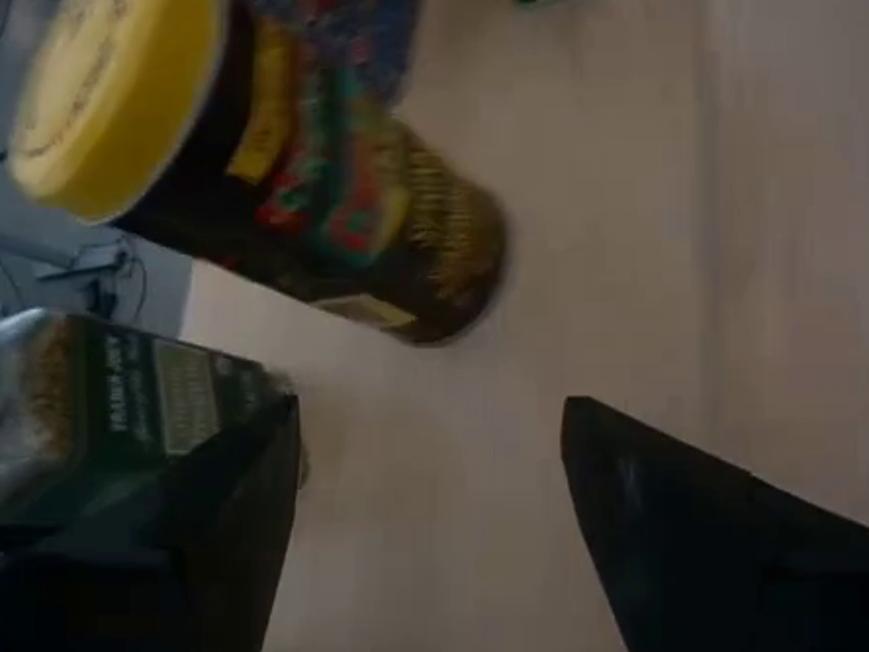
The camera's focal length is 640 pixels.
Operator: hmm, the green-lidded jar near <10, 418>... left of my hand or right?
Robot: Left.
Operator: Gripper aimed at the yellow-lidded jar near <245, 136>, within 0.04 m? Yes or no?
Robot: No.
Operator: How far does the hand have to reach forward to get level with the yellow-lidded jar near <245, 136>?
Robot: About 0.3 in.
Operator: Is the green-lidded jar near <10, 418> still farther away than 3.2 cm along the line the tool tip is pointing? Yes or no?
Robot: No.
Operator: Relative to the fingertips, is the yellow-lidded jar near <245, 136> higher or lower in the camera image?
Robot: Higher.
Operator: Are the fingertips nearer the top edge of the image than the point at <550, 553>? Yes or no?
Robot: Yes.
